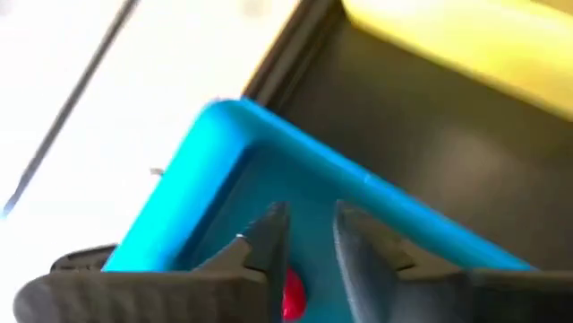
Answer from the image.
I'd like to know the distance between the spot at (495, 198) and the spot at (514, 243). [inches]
1
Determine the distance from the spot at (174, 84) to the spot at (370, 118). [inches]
7
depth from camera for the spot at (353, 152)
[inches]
7
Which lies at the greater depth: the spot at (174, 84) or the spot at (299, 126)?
spot at (174, 84)
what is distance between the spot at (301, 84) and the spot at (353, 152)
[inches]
2
